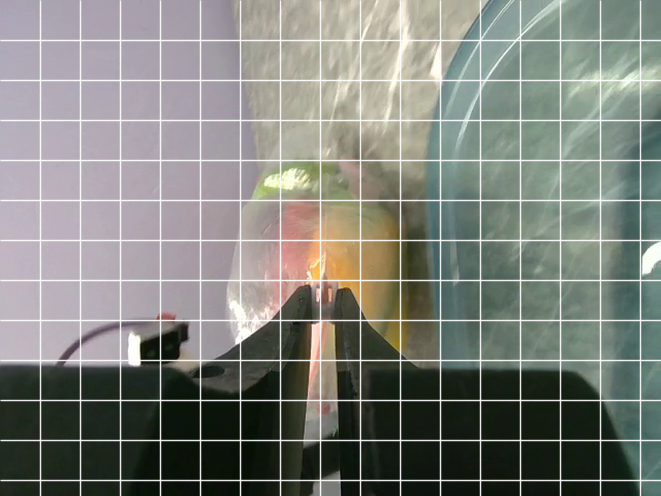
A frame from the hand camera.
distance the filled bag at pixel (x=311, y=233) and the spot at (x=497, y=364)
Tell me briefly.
0.156 meters
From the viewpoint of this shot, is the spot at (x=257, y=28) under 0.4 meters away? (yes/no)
no
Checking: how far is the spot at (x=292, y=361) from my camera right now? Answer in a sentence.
It's roughly 0.091 meters from the lens.
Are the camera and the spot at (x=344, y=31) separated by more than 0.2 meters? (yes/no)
yes
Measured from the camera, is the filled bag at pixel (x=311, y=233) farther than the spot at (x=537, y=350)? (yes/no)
yes
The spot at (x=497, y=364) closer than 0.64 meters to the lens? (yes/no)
yes
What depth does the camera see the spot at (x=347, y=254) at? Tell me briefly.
Close to 0.266 meters.
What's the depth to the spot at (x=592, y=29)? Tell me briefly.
0.170 meters or so.
